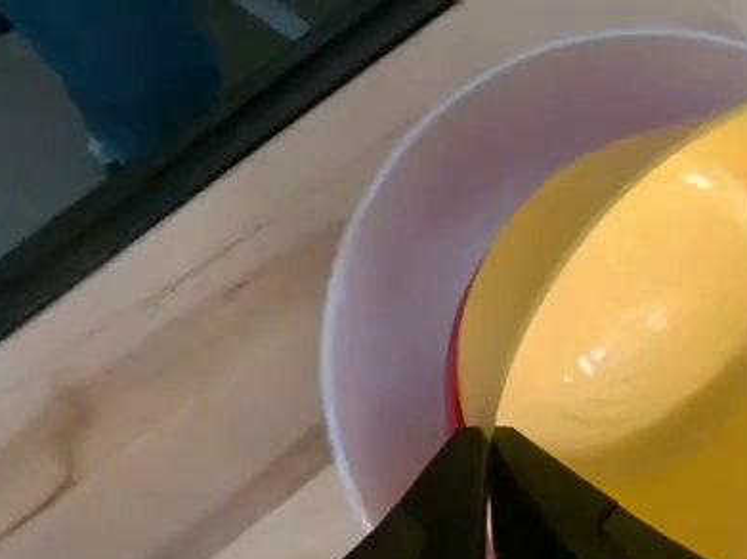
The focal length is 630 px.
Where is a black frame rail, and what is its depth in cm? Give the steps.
Pixel: (193, 172)
Opposite edges: (102, 182), (142, 235)
Size in the image = sqrt((142 - 102)^2 + (235 - 182)^2) = 66 px
True size: about 2.2 cm
Depth = focal length * true size / size in the image = 630 * 2.2 / 66 = 21.0 cm
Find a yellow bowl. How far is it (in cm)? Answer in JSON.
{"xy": [709, 327], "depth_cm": 15.3}
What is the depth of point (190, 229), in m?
0.201
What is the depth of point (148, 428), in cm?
19.7
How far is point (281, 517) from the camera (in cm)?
19.9
